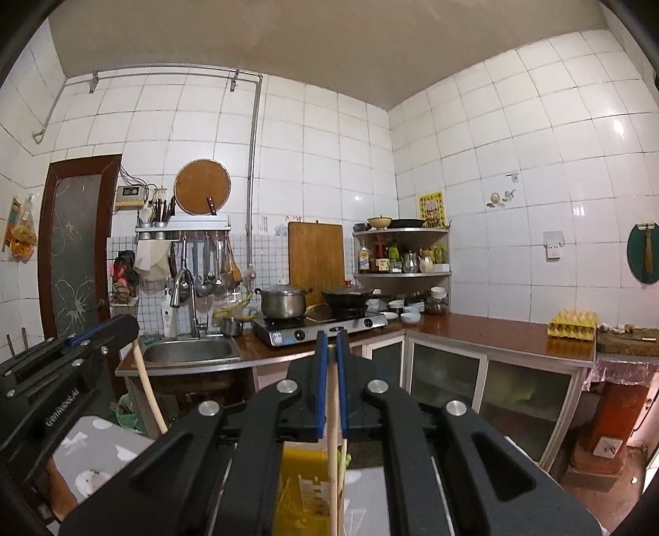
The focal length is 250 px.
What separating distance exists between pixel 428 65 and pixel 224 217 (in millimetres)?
1969

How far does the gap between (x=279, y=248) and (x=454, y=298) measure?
4.388 feet

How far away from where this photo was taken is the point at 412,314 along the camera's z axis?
1591 mm

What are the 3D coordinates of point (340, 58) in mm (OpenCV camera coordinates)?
(74, -1624, 1443)

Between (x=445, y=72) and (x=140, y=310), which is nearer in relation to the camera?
(x=140, y=310)

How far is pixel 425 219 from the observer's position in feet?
6.506

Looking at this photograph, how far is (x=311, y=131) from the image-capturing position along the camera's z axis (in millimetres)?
1796

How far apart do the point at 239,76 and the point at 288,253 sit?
1.482m

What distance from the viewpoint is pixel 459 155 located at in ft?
5.366

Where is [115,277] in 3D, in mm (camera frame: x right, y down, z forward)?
(-1247, 40, 1085)

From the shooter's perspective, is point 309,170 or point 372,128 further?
point 372,128

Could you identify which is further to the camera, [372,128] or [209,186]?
[372,128]

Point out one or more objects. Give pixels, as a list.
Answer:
- yellow slotted plastic utensil basket (305, 490)

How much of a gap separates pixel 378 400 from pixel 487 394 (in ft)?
4.370

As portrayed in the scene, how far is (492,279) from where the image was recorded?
4.886ft

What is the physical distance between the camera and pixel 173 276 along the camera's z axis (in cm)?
128.0

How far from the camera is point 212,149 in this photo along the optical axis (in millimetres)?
1416

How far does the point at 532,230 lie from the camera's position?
3.970 ft
